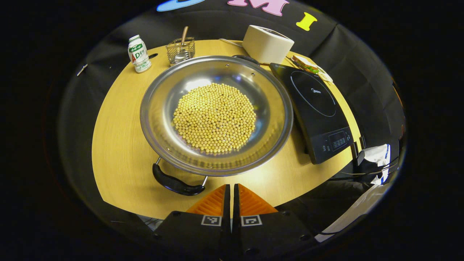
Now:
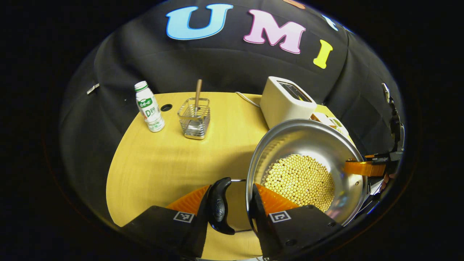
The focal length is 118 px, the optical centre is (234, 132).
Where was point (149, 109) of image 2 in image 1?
[139, 52]
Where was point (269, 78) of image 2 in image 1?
[250, 25]
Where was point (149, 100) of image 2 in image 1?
[140, 45]
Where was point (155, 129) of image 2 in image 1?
[142, 69]
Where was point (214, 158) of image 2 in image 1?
hidden
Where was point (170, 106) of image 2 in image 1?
[156, 54]
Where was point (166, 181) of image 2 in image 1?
hidden
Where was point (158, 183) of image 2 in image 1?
hidden
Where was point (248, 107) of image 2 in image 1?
[231, 46]
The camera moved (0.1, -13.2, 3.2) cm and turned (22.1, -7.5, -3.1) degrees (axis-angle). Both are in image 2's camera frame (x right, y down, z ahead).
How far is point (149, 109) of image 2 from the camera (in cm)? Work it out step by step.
Same point in image 1: (139, 52)
Lens distortion: too large to triangulate
Estimated depth ≈ 27.4 cm
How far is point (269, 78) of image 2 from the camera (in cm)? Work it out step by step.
Same point in image 1: (250, 25)
Lens distortion: too large to triangulate
Estimated depth ≈ 40.6 cm
